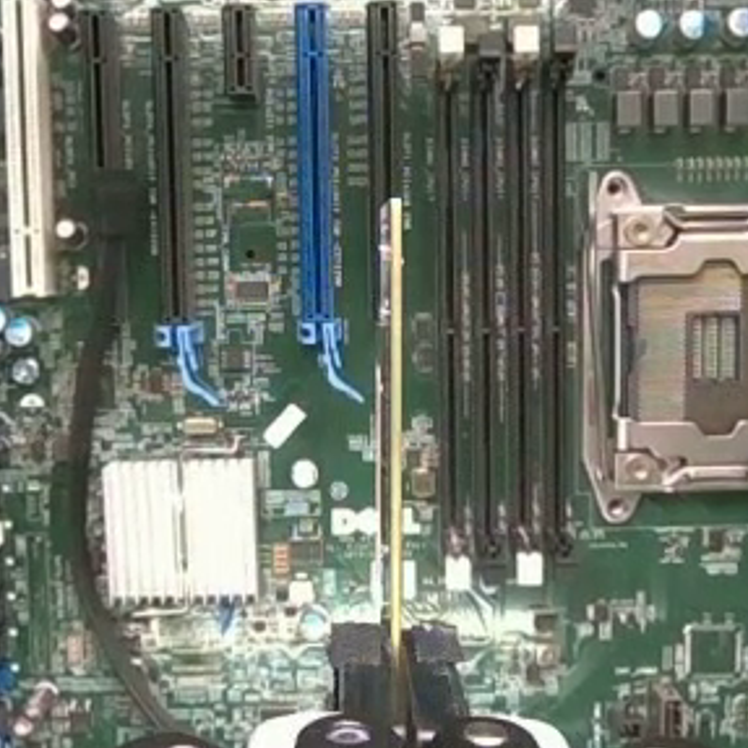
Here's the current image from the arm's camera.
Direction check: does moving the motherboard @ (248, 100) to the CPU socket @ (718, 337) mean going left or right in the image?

Right

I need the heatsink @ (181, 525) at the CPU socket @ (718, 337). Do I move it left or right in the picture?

Right

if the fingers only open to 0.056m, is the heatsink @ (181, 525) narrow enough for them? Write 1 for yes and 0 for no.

1

